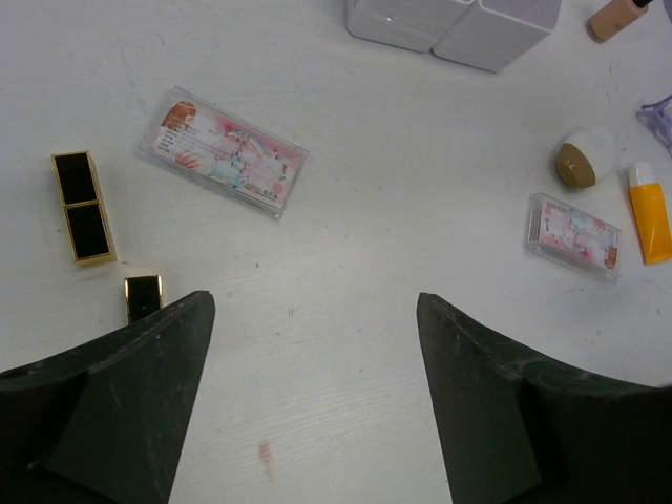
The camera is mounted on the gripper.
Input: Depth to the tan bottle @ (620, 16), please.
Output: Depth: 48.8cm.
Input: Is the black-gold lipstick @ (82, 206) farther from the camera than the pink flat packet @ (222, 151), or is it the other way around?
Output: Farther: the pink flat packet
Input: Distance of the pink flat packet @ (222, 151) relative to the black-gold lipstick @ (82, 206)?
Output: ~10.5cm
